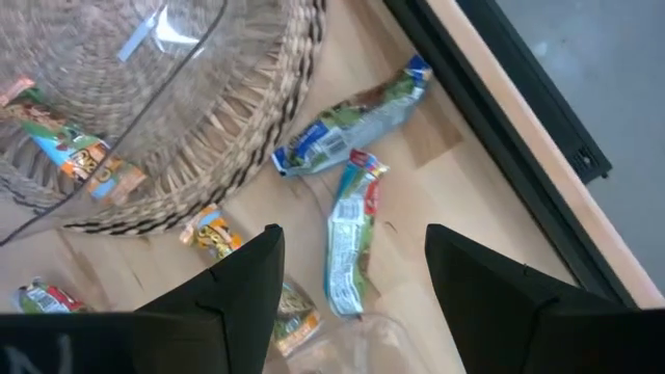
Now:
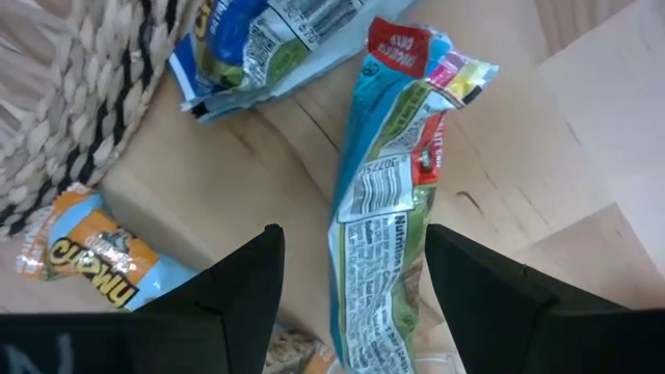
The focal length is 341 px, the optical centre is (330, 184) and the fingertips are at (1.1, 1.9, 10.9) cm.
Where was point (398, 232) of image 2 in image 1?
[356, 232]
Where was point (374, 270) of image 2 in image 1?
[345, 248]
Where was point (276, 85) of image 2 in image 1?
[314, 168]
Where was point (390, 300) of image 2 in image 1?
[352, 270]
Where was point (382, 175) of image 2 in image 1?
[351, 204]
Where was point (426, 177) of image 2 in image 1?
[370, 210]
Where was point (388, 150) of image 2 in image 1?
[353, 193]
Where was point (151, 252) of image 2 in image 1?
[239, 240]
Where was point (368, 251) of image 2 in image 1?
[343, 238]
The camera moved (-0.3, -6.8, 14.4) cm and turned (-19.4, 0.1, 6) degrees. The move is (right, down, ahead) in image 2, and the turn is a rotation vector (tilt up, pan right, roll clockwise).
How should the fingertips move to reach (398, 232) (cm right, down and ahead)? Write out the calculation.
In image 1: (356, 232)
Lens distortion: small
With the camera's turn undone = (356, 232) rotated by (19.4, -0.1, -6) degrees = (354, 113)
Parallax in y = 113 − 232 = -119 px
Pixels from centre = 113 − 184 = -71 px
Depth = (focal length × move down − pixels from centre × move ahead) ÷ parallax = (341 × (-6.8) − (-71) × 14.4) ÷ (-119) = (-2318.8 − (-1022.4)) ÷ (-119) = -1296.4 ÷ (-119) = 10.9 cm
Right of the camera = (x − centre x) × depth ÷ focal length = (398 − 330) × 10.9 ÷ 341 = 2.2 cm
Down from the camera = (y − centre y) × depth ÷ focal length = (232 − 184) × 10.9 ÷ 341 = 1.5 cm
Offset = (right, down, depth) − fingertips = (2.2, 1.5, 10.9) − (1.1, 1.9, 10.9) = (1.1, -0.4, 0.0) cm
If I closed now, would that point be between the fingertips? yes
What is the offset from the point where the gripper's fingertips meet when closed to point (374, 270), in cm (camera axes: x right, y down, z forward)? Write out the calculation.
In image 1: (345, 248)
Lens distortion: small
With the camera's turn undone = (345, 248) rotated by (19.4, -0.1, -6) degrees = (345, 130)
Parallax in y = 130 − 270 = -140 px
Pixels from centre = 130 − 184 = -54 px
Depth = (focal length × move down − pixels from centre × move ahead) ÷ parallax = (341 × (-6.8) − (-54) × 14.4) ÷ (-140) = (-2318.8 − (-777.6)) ÷ (-140) = -1541.2 ÷ (-140) = 11.0 cm
Right of the camera = (x − centre x) × depth ÷ focal length = (374 − 330) × 11.0 ÷ 341 = 1.4 cm
Down from the camera = (y − centre y) × depth ÷ focal length = (270 − 184) × 11.0 ÷ 341 = 2.8 cm
Offset = (right, down, depth) − fingertips = (1.4, 2.8, 11.0) − (1.1, 1.9, 10.9) = (0.3, 0.9, 0.1) cm
If I closed now, would that point be between the fingertips? yes
